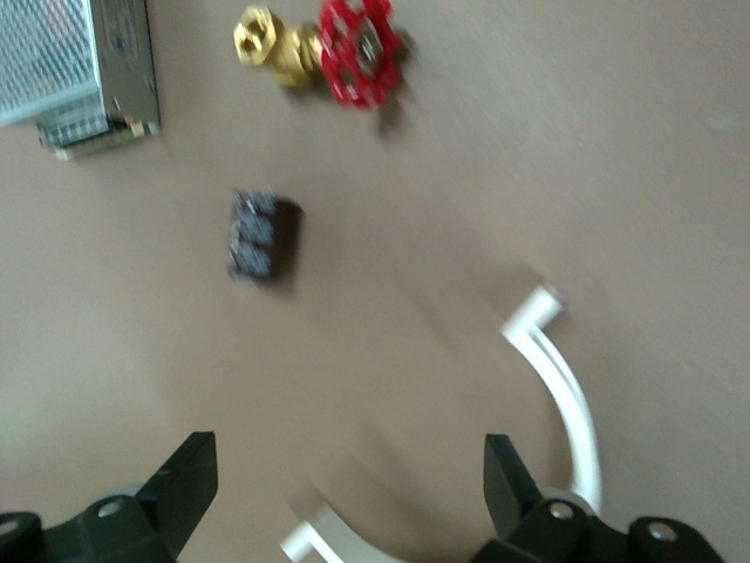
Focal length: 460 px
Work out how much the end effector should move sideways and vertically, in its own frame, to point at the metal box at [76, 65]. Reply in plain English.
The sideways and vertical offset from the gripper's axis to the metal box at [76, 65] is 16.7 centimetres to the left and 18.3 centimetres up.
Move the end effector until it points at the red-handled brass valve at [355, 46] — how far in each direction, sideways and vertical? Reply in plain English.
You'd go 0.1 centimetres to the right and 16.0 centimetres up.
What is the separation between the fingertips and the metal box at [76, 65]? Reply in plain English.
27.3 centimetres.
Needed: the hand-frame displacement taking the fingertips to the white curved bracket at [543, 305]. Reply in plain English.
Should be 7.7 centimetres to the right, 5.3 centimetres up and 2.4 centimetres forward.
